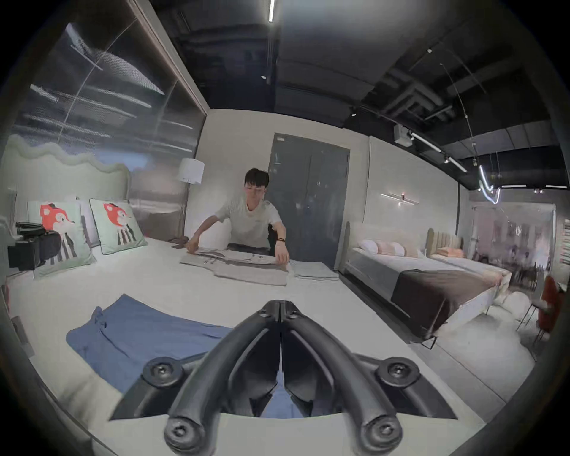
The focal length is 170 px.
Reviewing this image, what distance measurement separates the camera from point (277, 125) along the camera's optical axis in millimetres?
2675

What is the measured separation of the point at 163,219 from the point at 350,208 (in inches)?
121.00

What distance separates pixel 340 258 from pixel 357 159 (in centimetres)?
191.2

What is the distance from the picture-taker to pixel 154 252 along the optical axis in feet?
2.96

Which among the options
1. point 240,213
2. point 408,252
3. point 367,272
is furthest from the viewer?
point 408,252

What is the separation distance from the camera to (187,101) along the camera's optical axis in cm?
178.3

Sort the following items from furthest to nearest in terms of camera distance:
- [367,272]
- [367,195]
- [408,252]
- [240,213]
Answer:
[367,195] > [408,252] > [367,272] > [240,213]

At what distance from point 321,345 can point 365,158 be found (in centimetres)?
353.4

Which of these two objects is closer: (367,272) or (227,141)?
(367,272)

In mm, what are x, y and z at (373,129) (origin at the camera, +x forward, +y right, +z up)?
(2853, 1866, 2108)

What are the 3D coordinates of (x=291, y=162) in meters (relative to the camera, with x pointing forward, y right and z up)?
(2.761, 0.104, 1.149)

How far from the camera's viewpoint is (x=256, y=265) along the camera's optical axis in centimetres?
107.6

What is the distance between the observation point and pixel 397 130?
2.78 metres

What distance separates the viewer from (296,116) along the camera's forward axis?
8.786 feet

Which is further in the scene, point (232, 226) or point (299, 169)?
point (299, 169)

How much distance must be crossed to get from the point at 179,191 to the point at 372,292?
3.19 m

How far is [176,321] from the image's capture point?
385mm

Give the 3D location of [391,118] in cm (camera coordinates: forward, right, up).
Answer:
(202.8, 174.9, 182.5)

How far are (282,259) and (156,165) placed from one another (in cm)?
195.3

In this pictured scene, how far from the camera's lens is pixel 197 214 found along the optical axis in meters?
2.62

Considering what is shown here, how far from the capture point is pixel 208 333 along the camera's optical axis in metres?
0.37

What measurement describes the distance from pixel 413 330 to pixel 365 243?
166.8 cm

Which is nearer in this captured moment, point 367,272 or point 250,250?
point 250,250
